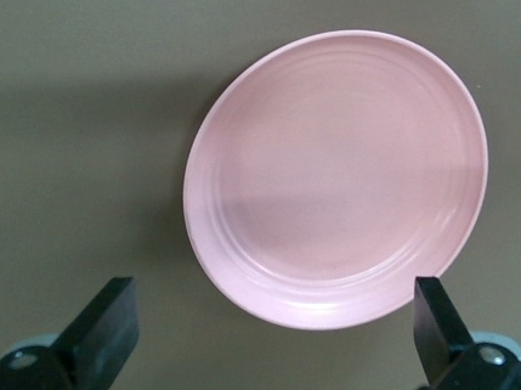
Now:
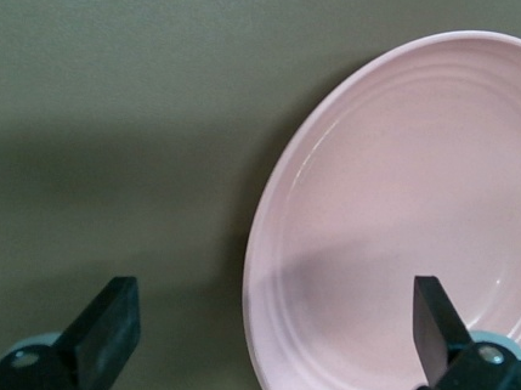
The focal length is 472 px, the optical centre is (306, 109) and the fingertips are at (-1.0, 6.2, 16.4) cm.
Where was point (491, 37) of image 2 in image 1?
[387, 37]
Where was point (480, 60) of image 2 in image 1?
[377, 51]
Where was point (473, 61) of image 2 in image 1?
[372, 51]
